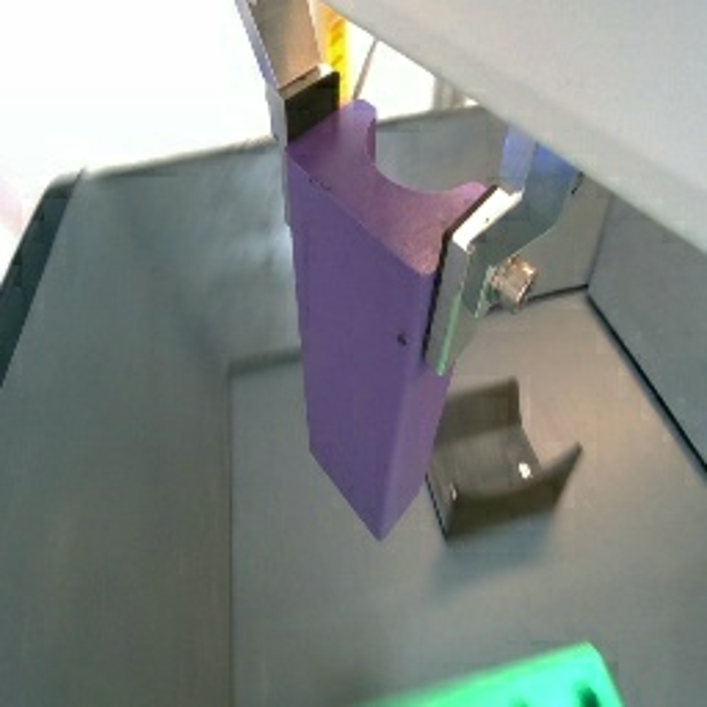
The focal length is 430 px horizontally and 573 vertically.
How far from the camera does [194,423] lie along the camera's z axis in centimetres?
45.6

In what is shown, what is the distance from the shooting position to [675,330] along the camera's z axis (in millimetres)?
496

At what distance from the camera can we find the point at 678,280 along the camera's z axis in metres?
0.496

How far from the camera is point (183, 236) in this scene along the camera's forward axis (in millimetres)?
537

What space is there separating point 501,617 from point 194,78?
742mm

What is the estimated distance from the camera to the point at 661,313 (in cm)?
51.0

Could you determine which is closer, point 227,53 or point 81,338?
point 81,338

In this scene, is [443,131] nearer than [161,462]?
No

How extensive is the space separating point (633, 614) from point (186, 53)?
818 millimetres

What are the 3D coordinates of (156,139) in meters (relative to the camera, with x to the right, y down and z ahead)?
(-0.331, -0.285, 0.752)

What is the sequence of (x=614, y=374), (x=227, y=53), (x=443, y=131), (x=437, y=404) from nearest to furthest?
(x=437, y=404) → (x=614, y=374) → (x=443, y=131) → (x=227, y=53)

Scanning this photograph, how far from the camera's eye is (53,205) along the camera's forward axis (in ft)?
1.688

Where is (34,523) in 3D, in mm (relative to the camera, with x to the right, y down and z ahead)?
(-215, 87, 296)

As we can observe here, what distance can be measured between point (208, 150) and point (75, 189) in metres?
0.155

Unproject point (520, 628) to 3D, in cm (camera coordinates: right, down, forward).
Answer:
(15.3, 17.8, 37.5)

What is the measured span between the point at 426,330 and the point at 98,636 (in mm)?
296

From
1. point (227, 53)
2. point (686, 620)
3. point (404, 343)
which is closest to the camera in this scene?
point (404, 343)

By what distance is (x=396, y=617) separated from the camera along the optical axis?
0.384 meters

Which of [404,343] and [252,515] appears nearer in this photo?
[404,343]

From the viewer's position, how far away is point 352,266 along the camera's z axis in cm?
13.6

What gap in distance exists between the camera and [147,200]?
20.97 inches

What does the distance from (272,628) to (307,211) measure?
0.330m

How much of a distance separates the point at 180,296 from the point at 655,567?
550mm
